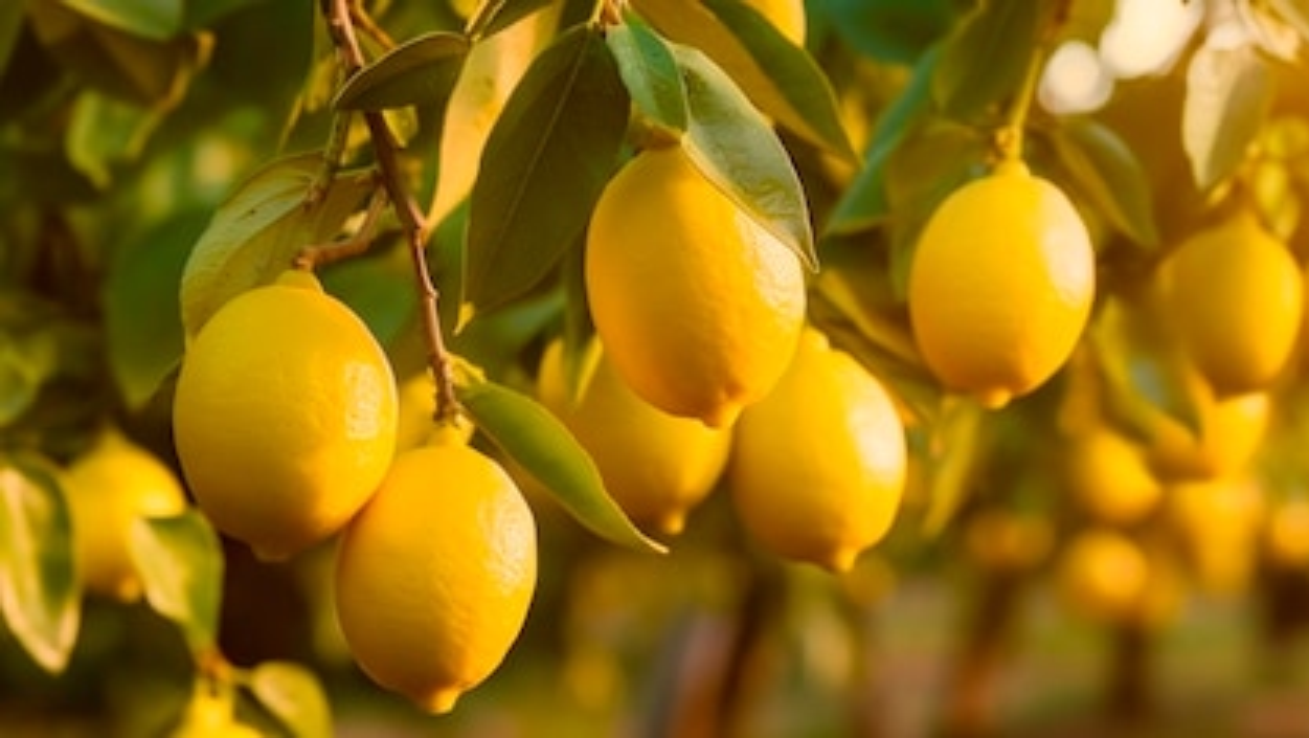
would the ripe lemon near (x=284, y=416) be more than 1.6 inches across
Yes or no?
Answer:
yes
How long is the green leaf near (x=544, y=168), as best you can tell? In inches, please. Answer in a sentence.
Answer:
It's about 3.4 inches long.
Need depth of the green leaf near (x=544, y=168) from the camera. In inches, please. Tell me briefly.
Answer:
Approximately 43.3 inches.
How far off is the ripe lemon near (x=284, y=416) from whoever took this picture? In inches, please. Answer in a sentence.
Answer:
It's 43.8 inches away.
